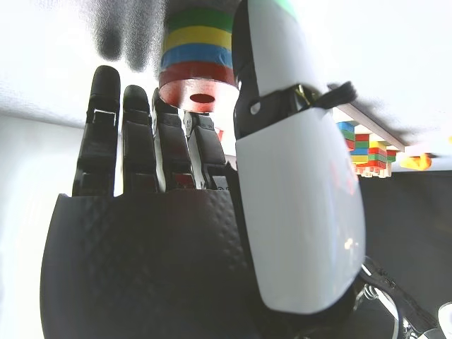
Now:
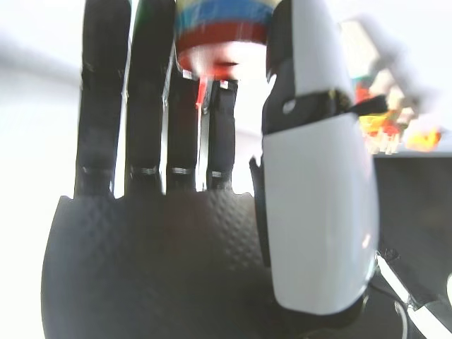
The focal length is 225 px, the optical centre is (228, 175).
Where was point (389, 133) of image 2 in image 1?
[376, 168]
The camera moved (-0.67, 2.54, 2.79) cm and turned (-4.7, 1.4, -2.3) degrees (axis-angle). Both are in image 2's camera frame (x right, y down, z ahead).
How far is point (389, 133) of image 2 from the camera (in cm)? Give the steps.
Same point in image 1: (376, 168)
Lens distortion: too large to triangulate
Depth ≈ 26.4 cm
